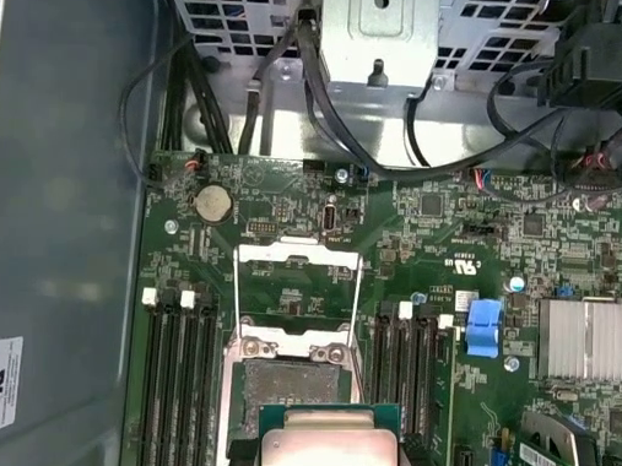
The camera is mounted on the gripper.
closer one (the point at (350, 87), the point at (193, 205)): the point at (350, 87)
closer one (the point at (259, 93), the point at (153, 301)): the point at (153, 301)
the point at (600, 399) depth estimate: 26.3 cm
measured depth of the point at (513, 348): 26.7 cm
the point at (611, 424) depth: 26.0 cm
